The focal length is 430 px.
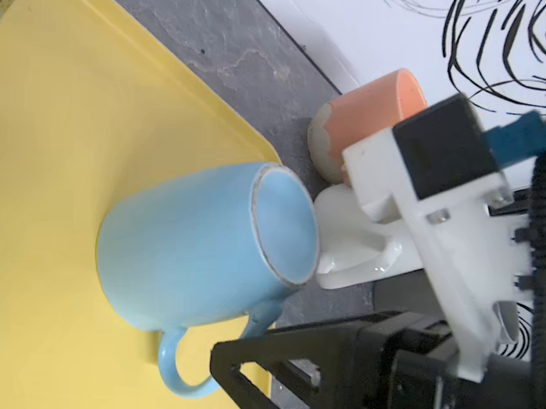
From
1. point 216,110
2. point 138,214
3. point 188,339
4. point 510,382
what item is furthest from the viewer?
point 216,110

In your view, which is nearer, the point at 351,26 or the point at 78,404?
the point at 78,404

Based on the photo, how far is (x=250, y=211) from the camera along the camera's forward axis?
192 mm

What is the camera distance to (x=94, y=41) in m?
0.267

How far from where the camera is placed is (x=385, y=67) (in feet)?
2.024

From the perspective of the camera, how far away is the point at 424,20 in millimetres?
564

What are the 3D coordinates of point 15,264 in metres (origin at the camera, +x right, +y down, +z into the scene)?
(-0.128, 0.028, 0.191)

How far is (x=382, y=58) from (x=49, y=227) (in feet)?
1.633

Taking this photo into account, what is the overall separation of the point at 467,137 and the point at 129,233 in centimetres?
15.2

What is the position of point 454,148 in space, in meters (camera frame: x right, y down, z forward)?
(0.060, -0.018, 0.179)

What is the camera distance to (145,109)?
292 millimetres

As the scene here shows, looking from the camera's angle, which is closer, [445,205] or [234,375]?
[445,205]

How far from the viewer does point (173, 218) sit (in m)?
0.208

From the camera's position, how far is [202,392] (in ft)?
0.801

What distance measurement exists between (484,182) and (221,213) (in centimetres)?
9.5

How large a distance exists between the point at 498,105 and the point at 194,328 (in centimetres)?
55.4

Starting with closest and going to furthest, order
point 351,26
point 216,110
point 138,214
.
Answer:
point 138,214
point 216,110
point 351,26

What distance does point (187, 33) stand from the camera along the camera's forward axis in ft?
1.180

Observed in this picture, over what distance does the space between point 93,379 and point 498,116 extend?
0.651 metres

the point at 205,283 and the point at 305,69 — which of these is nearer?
the point at 205,283

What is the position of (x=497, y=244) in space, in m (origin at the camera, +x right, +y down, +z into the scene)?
(0.074, 0.014, 0.179)

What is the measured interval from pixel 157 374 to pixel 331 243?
226 millimetres

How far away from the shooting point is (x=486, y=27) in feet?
1.900
